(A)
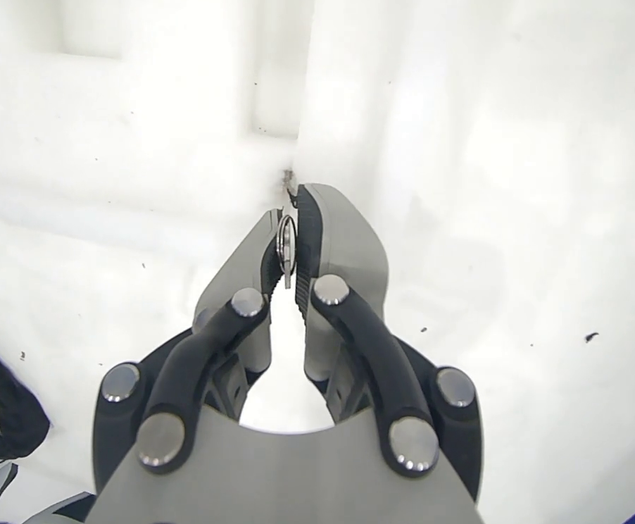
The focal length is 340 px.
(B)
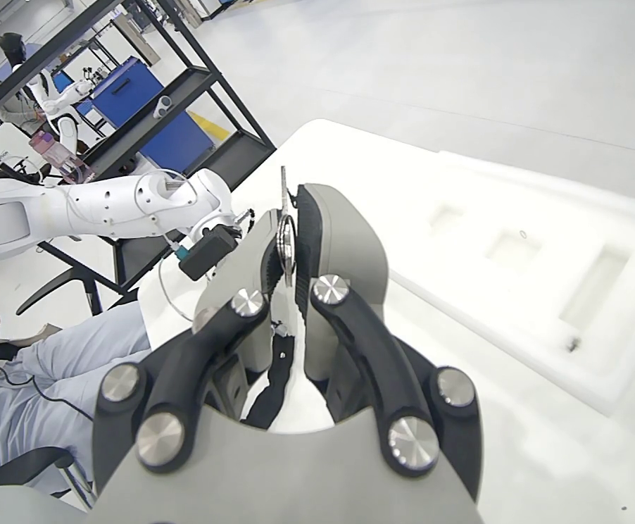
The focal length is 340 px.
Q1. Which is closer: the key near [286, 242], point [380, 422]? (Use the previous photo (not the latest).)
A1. point [380, 422]

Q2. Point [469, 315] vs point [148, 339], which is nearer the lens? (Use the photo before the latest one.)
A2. point [469, 315]

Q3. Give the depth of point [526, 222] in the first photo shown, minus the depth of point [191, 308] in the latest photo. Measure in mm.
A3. -477

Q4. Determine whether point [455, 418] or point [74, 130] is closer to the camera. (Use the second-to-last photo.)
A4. point [455, 418]

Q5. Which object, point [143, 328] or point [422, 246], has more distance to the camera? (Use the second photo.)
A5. point [143, 328]

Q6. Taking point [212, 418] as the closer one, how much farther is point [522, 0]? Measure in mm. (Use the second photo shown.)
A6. 1477

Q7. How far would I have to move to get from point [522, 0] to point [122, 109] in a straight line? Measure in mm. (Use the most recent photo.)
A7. 2249

